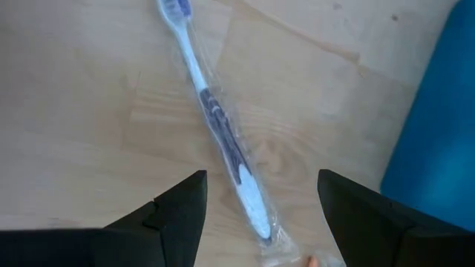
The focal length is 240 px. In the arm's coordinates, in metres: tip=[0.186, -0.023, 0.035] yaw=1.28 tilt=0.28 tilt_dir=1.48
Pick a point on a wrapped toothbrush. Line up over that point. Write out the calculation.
Wrapped toothbrush: pixel (219, 122)
Spot straight below the gripper: (238, 149)
Error right in the image ≈ -0.011 m
Error up in the image ≈ 0.016 m
Image right, in the arm's axes = (cos(yaw), sin(yaw)) = (cos(1.28), sin(1.28)) = (0.287, 0.958)
Image up, in the arm's axes = (-sin(yaw), cos(yaw)) = (-0.958, 0.287)
Move = error right × image right + error up × image up = -0.011 × (0.287, 0.958) + 0.016 × (-0.958, 0.287) = (-0.018, -0.006) m
New position = tip + move = (0.186, -0.023) + (-0.018, -0.006) = (0.168, -0.029) m
Length of the move = √((-0.018)² + (-0.006)²) = 0.019 m
Already lined up (within 0.02 m)? 0.019 < 0.02, so yes
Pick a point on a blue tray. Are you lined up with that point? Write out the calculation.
Blue tray: pixel (445, 111)
Spot straight below the gripper: (238, 149)
Error right in the image ≈ 0.140 m
Error up in the image ≈ 0.018 m
Image right, in the arm's axes = (cos(yaw), sin(yaw)) = (cos(1.28), sin(1.28)) = (0.287, 0.958)
Image up, in the arm's axes = (-sin(yaw), cos(yaw)) = (-0.958, 0.287)
Move = error right × image right + error up × image up = 0.140 × (0.287, 0.958) + 0.018 × (-0.958, 0.287) = (0.023, 0.139) m
New position = tip + move = (0.186, -0.023) + (0.023, 0.139) = (0.209, 0.116) m
Length of the move = √(0.023² + 0.139²) = 0.141 m
Lined up (within 0.02 m)? 0.141 ≥ 0.02, so no
